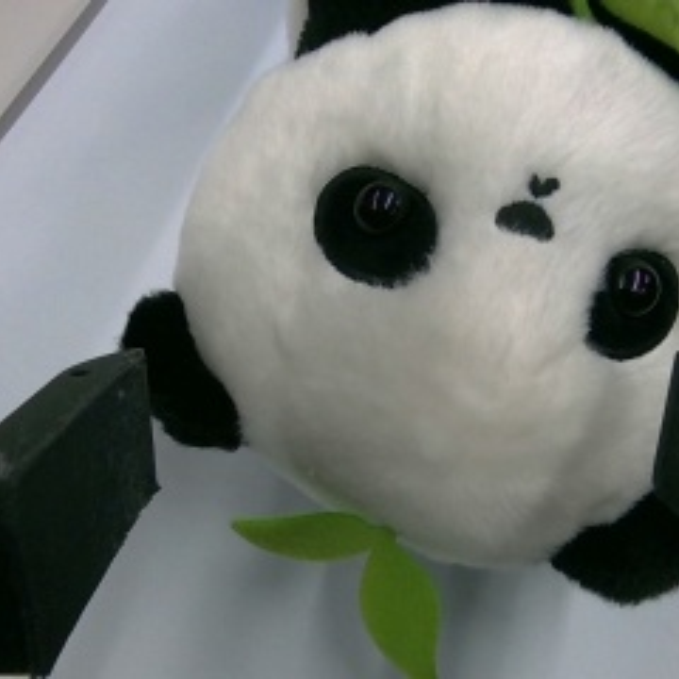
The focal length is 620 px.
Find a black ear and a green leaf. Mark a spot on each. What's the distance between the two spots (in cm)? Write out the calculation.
Black ear: at (193, 411), depth: about 13.2 cm
Green leaf: at (397, 595), depth: about 13.7 cm
Difference across the image: about 6.1 cm
Depth difference = 13.7 - 13.2 = 0.5 cm
Straight-line distance = sqrt(difference across the image^2 + depth difference^2) = sqrt(6.1^2 + 0.5^2) = 6.1 cm
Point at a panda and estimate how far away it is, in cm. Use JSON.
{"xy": [482, 230], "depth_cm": 10.4}
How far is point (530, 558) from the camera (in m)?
0.128
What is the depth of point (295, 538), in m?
0.133
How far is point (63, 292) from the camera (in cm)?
22.3
